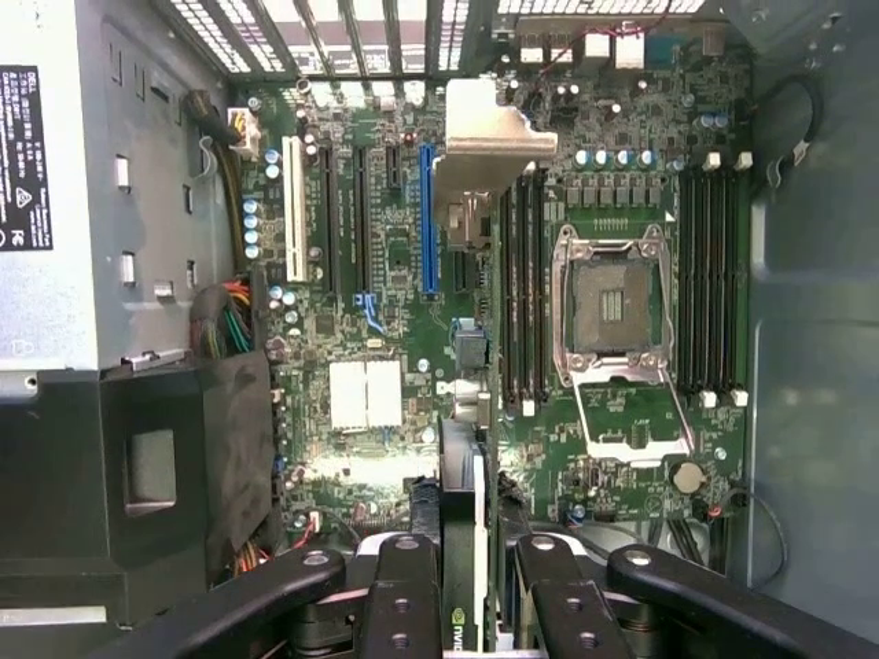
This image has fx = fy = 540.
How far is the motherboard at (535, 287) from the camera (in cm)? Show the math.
True span ≈ 30.6 cm
Edge pixels: (265, 299), (746, 278)
Span in the image = √((746 - 265)² + (299 - 278)²) = 481 px
Depth = focal length × true span / span in the image = 540 × 30.6 / 481 = 34.4 cm
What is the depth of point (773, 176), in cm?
32.2
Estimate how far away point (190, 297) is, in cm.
27.6
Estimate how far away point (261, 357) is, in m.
0.308
